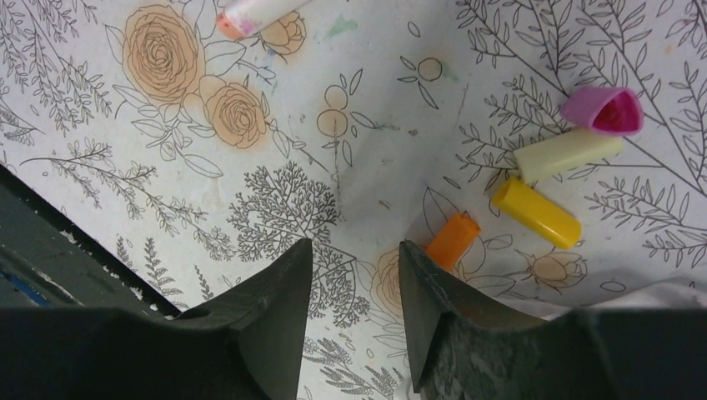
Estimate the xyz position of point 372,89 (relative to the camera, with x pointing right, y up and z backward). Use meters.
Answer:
(0.006, 0.043, -0.136)

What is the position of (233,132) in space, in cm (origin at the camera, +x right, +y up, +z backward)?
(-5.3, 3.1, -15.6)

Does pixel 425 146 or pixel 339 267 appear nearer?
pixel 425 146

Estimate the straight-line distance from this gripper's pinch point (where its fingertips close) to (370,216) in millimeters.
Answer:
14

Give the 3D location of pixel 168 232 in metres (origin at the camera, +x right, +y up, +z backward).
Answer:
(-0.096, -0.015, -0.184)

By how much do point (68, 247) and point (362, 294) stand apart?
0.566ft

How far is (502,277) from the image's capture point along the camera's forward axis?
0.483ft

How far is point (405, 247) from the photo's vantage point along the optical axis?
0.129 metres

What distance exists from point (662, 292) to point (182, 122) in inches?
7.94

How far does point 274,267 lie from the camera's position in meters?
0.109

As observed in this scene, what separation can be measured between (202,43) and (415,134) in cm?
9.4

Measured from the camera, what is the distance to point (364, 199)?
15.1cm

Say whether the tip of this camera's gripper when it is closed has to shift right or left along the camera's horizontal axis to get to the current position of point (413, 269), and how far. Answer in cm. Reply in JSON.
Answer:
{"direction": "right", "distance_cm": 1.8}

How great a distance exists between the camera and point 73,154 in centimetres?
18.2

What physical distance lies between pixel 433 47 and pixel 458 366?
0.345ft

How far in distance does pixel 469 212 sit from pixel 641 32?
77 mm

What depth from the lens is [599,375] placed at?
31 millimetres

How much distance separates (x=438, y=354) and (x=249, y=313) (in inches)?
1.54

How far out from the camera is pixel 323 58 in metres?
0.136

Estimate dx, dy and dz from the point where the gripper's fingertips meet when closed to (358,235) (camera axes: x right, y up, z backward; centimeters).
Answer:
(0.1, 0.4, -0.8)

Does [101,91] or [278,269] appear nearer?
[278,269]

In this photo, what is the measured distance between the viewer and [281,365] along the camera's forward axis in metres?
0.088

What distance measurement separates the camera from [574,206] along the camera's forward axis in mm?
131

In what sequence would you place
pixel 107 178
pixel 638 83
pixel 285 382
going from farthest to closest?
pixel 107 178 → pixel 638 83 → pixel 285 382

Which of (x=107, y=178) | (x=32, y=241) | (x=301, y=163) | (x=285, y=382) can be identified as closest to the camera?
(x=285, y=382)

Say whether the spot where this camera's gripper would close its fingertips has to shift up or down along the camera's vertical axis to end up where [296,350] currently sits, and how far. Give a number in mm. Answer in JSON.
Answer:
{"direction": "down", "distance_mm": 26}

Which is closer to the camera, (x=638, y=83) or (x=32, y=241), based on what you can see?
(x=638, y=83)
